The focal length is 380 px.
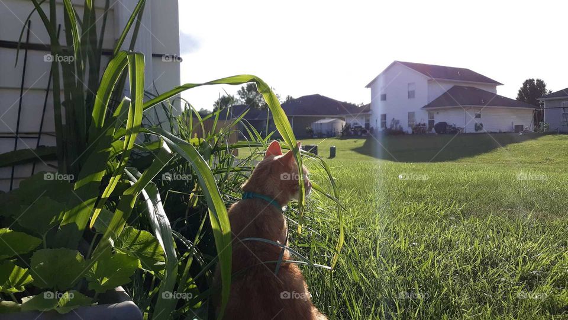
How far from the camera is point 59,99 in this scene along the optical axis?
1831mm

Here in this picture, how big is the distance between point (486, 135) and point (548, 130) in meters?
6.78

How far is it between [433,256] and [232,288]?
4.75 feet

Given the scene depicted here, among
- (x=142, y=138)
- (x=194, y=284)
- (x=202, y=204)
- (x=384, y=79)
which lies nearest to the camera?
(x=194, y=284)

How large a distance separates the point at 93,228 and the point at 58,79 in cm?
74

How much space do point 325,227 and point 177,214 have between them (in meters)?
1.00

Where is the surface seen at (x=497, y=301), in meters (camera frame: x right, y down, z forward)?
(1.12, 0.74, 2.00)

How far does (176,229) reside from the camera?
2.19 metres

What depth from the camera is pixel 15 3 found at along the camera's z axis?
2537 mm

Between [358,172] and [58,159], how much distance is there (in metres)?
6.56

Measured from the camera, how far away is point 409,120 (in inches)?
1406

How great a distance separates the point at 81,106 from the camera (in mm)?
1723

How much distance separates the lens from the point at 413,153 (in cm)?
2019

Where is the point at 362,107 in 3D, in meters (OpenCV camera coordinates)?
(8.64, -5.77, 42.31)

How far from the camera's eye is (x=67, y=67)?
1.73m

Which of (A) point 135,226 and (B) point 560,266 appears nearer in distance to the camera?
(A) point 135,226

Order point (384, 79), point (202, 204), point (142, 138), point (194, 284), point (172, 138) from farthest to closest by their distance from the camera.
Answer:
point (384, 79)
point (142, 138)
point (202, 204)
point (194, 284)
point (172, 138)

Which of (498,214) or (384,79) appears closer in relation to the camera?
(498,214)

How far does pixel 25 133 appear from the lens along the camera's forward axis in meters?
2.57

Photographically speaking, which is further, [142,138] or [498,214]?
[498,214]

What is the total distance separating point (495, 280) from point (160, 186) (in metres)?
2.03

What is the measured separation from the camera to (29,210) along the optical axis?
3.89ft

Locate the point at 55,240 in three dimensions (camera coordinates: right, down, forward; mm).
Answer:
(-718, 252, 1209)
